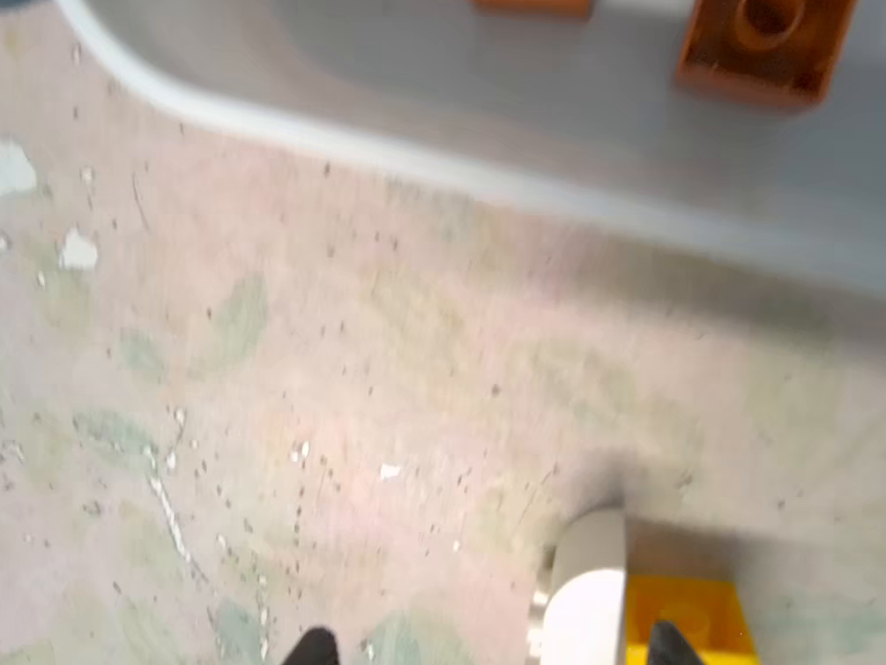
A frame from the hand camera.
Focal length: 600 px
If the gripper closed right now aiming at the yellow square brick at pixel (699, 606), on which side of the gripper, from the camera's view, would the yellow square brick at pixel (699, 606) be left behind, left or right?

right

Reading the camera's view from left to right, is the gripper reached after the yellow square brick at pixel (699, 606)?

no

